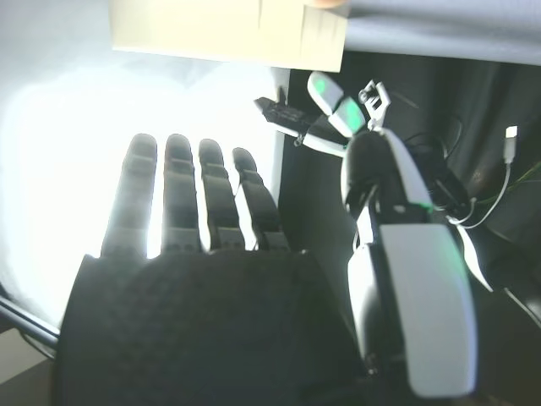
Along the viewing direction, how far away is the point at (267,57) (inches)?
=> ~10.2 inches
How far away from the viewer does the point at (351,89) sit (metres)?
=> ~0.772 metres
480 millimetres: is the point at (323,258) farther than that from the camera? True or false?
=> True
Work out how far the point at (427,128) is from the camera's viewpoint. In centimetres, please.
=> ~72.5 centimetres
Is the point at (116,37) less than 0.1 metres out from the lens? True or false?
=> False
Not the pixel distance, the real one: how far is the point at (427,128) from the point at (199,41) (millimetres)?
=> ~708 millimetres
